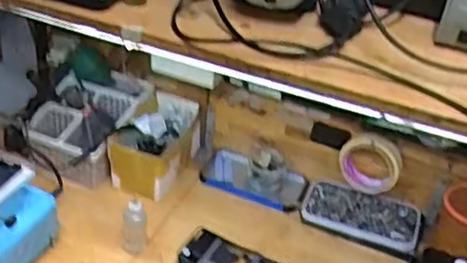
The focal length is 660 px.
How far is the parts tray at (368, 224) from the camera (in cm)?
105.8
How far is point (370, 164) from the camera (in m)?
1.035
